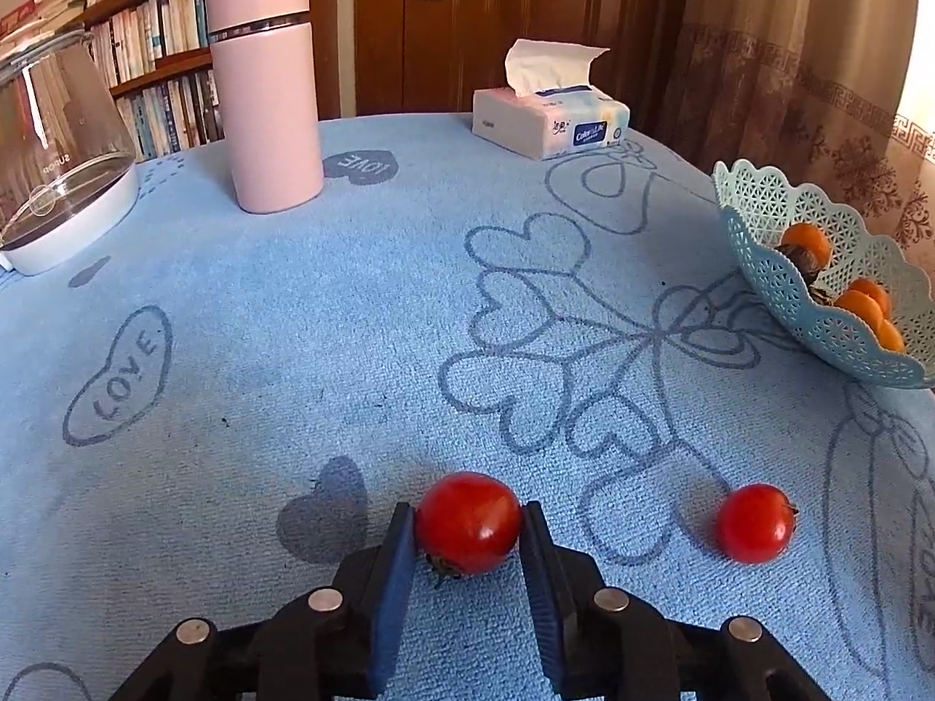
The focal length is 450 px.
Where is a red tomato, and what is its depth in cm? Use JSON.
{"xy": [470, 516], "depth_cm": 11.1}
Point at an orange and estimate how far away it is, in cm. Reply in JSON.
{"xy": [805, 234], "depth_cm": 23.3}
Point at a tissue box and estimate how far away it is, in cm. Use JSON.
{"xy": [554, 122], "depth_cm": 31.0}
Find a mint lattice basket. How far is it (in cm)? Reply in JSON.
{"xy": [761, 204], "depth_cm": 26.4}
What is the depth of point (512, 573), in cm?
12.5
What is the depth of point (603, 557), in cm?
12.9
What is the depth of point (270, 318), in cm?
18.8
